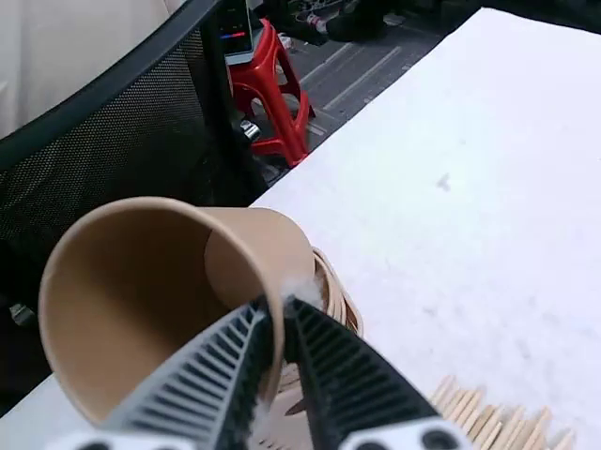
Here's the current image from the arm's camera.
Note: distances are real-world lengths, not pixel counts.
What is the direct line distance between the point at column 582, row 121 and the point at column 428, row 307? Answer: That's roughly 23.6 centimetres.
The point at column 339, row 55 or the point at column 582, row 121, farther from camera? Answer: It would be the point at column 339, row 55.
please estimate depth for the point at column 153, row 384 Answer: Depth: 9.4 centimetres.
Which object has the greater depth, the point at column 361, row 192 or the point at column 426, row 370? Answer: I'd go with the point at column 361, row 192.
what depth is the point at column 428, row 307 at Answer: The depth is 34.5 centimetres.
